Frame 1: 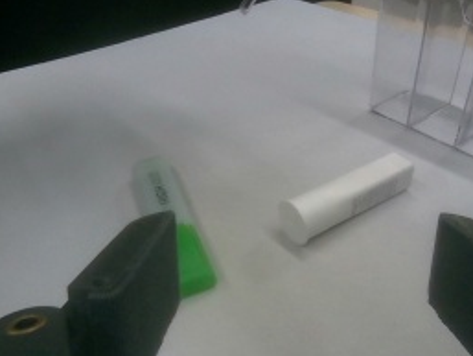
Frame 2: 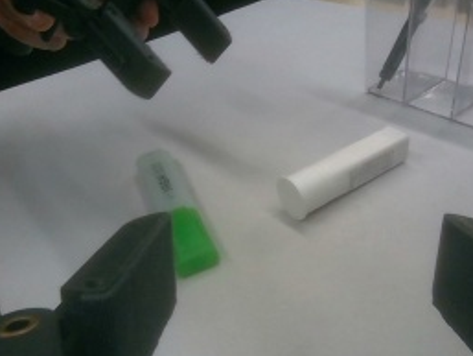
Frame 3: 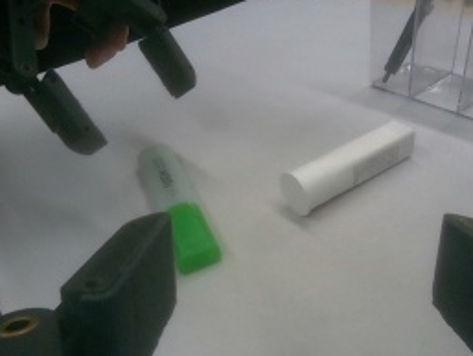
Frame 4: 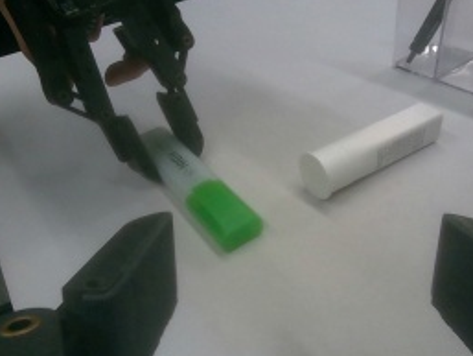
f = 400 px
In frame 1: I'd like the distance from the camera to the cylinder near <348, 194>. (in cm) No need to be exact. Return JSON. {"answer_cm": 23}
